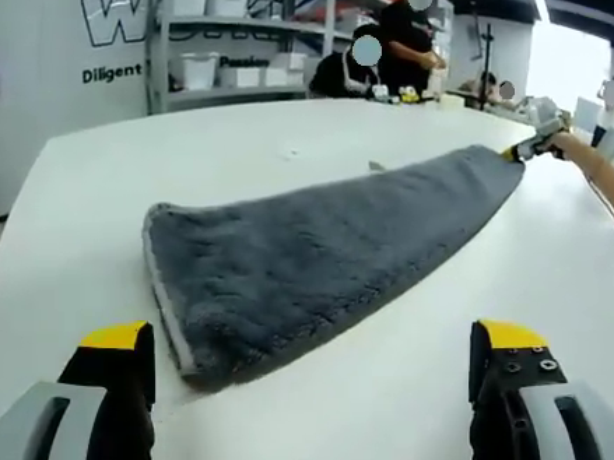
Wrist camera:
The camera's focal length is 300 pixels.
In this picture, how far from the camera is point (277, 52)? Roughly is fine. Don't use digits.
Two hundred seventy-two centimetres

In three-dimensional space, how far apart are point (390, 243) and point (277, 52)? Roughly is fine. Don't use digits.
Three hundred twelve centimetres

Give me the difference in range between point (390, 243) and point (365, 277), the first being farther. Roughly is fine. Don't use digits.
Four centimetres

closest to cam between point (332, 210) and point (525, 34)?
Point (332, 210)

